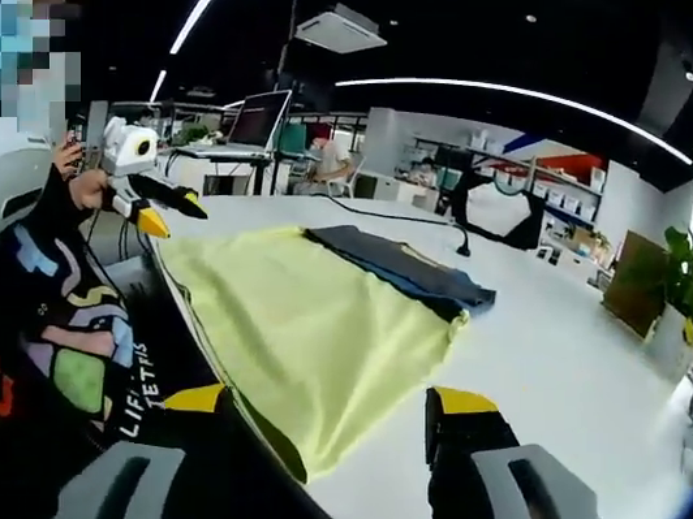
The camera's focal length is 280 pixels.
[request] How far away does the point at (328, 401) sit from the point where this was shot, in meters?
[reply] It's roughly 0.152 meters from the lens.
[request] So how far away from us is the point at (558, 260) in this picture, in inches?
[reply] 87.2 inches.
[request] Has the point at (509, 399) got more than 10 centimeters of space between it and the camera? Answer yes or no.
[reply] yes
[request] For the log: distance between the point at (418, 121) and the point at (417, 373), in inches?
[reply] That's roughly 254.8 inches.
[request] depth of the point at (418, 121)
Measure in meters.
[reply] The point at (418, 121) sits about 5.565 meters away.
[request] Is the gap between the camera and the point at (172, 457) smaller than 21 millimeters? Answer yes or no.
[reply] no
